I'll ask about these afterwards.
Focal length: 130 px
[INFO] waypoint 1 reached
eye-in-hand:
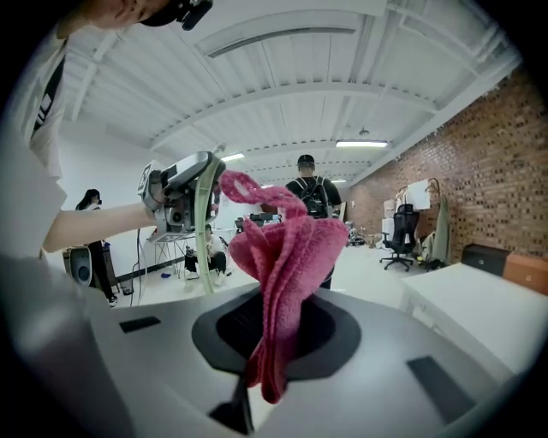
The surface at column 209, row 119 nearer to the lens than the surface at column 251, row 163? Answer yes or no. yes
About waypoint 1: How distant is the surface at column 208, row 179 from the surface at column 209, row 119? approx. 273 cm
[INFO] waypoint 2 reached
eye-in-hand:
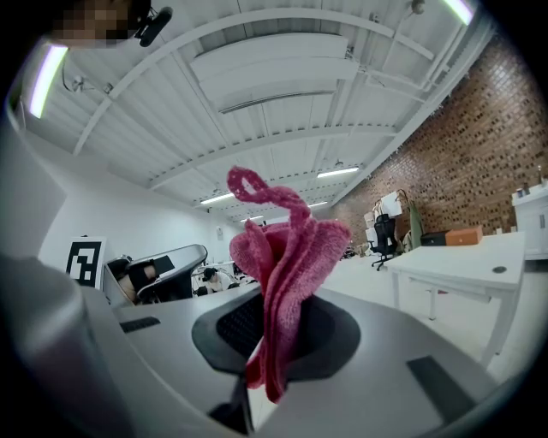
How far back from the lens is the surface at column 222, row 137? approx. 190 cm
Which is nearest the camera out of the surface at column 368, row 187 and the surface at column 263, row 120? the surface at column 263, row 120
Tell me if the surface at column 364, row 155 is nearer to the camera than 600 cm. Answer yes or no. yes
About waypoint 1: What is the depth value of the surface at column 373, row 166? approx. 367 cm
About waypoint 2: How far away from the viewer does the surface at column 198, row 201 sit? approx. 395 cm
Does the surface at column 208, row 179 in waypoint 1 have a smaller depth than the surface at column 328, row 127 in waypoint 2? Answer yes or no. yes
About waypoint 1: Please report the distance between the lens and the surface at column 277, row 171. approx. 510 cm
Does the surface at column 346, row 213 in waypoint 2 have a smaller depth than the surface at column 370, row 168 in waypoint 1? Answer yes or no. no
